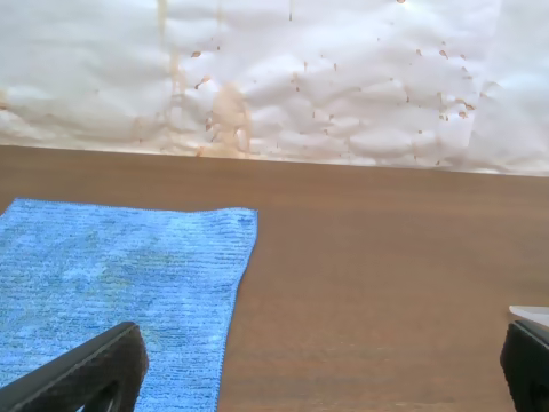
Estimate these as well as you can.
- distance from fingertips to the blue woven cloth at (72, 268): 13.7 inches
